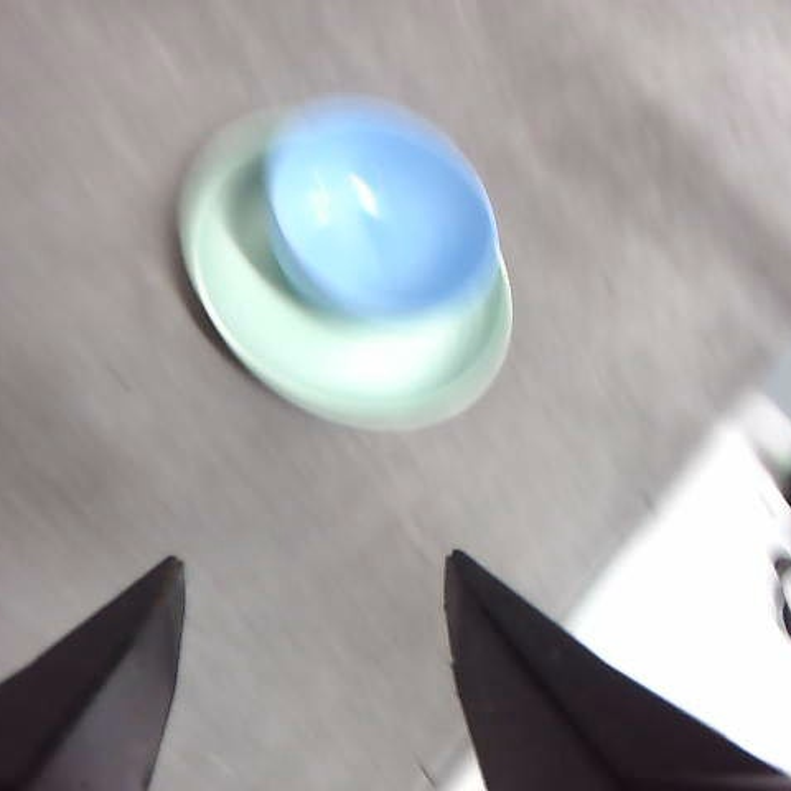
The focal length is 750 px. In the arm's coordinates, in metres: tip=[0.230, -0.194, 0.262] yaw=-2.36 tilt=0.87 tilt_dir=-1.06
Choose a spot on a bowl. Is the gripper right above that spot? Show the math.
Bowl: pixel (381, 210)
Going straight down, the gripper lands at: (154, 706)
Offset right in the image: about 0.111 m
Offset up in the image: about 0.286 m
Image right, in the arm's axes = (cos(yaw), sin(yaw)) = (cos(-2.36), sin(-2.36)) = (-0.710, -0.704)
Image up, in the arm's axes = (-sin(yaw), cos(yaw)) = (0.704, -0.710)
Move = offset right * image right + offset up * image up = 0.111 * (-0.710, -0.704) + 0.286 * (0.704, -0.710) = (0.123, -0.281) m
New position = tip + move = (0.230, -0.194) + (0.123, -0.281) = (0.353, -0.475) m
Distance to move = sqrt(0.123^2 + (-0.281)^2) = 0.307 m
Lined up (within 0.02 m)? 0.307 >= 0.02, so no
